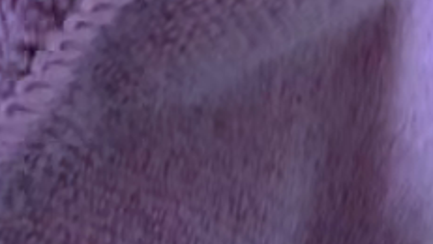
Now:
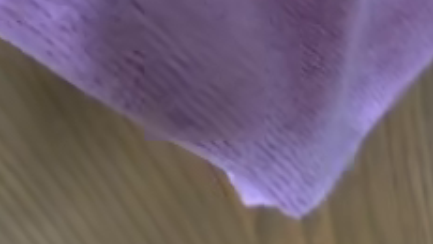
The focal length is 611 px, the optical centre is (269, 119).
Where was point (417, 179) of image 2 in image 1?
out of view
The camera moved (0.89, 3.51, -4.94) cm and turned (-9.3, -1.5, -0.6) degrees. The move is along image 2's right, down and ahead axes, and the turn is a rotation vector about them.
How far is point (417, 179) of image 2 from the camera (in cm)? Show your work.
Same point in image 1: out of view, so can't triangulate
Depth by eye: about 28.2 cm
